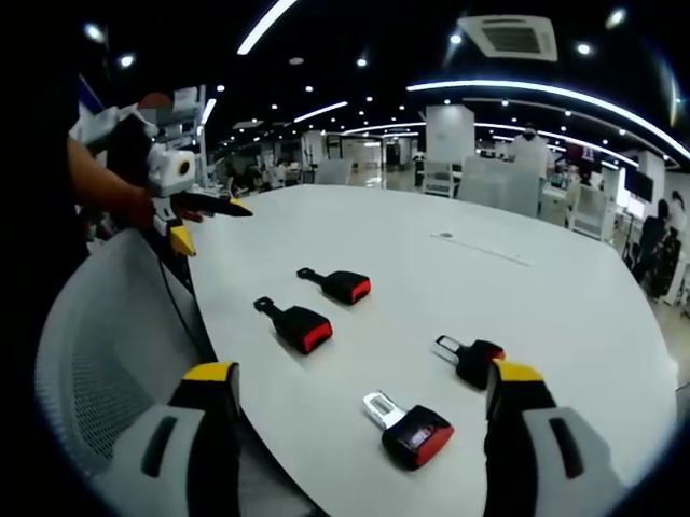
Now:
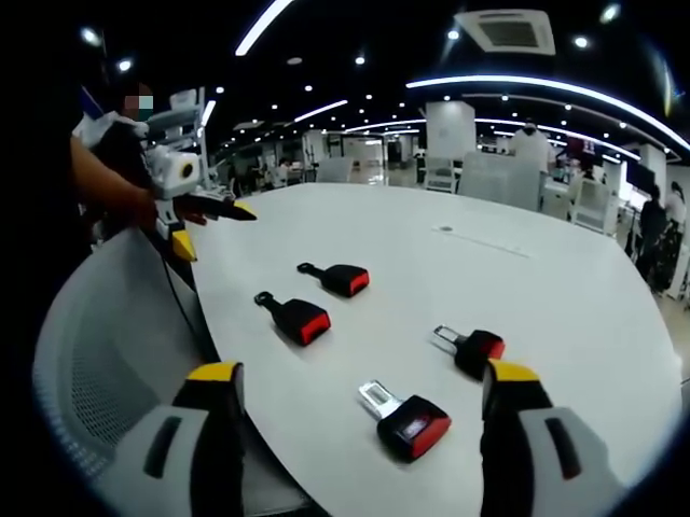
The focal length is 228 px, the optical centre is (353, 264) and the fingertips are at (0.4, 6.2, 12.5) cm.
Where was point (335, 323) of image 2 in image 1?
[337, 331]
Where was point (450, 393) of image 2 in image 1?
[452, 403]
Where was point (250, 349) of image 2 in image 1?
[251, 356]
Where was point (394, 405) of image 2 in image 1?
[398, 415]
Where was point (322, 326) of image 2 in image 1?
[324, 335]
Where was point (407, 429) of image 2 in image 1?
[411, 439]
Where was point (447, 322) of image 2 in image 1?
[449, 332]
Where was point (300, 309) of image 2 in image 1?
[301, 317]
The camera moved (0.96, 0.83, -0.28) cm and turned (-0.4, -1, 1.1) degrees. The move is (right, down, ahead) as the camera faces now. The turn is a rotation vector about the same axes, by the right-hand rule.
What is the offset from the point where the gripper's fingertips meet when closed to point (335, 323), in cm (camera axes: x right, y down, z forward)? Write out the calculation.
In image 1: (337, 331)
Lens distortion: small
Without the rotation = (337, 331) rotated by (0.4, 1, -1.1) degrees = (342, 329)
Shift in x = 342 - 335 = 7 px, too small to triangulate
Estimated depth: about 29.8 cm
Right of the camera: about -2.4 cm
Down from the camera: about 8.0 cm
From the fingertips = (right, down, depth) - fingertips = (-2.4, 8.0, 29.8) - (0.4, 6.2, 12.5) = (-2.8, 1.8, 17.3) cm
Would the fingertips close on that exact spot? no
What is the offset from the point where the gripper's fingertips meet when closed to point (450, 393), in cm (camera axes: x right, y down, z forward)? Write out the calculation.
In image 1: (452, 403)
Lens distortion: too large to triangulate
Estimated depth: about 18.5 cm
Right of the camera: about 9.6 cm
Down from the camera: about 12.9 cm
From the fingertips = (right, down, depth) - fingertips = (9.6, 12.9, 18.5) - (0.4, 6.2, 12.5) = (9.2, 6.7, 6.0) cm
Would the fingertips close on that exact spot? no
